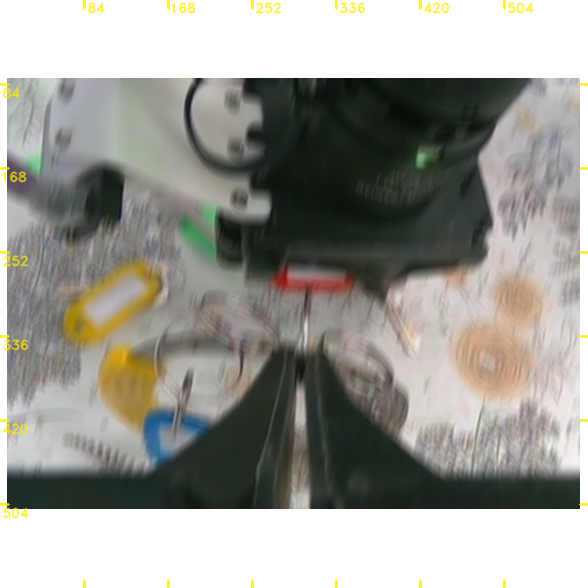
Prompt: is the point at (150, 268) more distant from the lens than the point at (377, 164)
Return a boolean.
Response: True

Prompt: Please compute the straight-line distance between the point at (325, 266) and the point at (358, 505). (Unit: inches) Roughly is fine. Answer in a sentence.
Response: The real-world distance between the point at (325, 266) and the point at (358, 505) is approximately 7 in.

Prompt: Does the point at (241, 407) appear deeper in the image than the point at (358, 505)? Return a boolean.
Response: True

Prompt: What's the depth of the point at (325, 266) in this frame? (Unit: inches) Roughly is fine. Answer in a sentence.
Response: The distance between the lens and the point at (325, 266) is 9 in.

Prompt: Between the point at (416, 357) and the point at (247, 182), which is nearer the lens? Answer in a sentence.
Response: Comparing how far the point at (247, 182) and the point at (416, 357) are from the camera, the nearer is the point at (247, 182).

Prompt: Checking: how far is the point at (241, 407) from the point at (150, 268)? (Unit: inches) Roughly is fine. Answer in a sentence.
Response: The vector from the point at (241, 407) to the point at (150, 268) has a length of 8 in.

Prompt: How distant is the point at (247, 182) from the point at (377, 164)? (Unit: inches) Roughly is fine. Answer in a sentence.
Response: The point at (377, 164) and the point at (247, 182) sit about 2 in from each other.

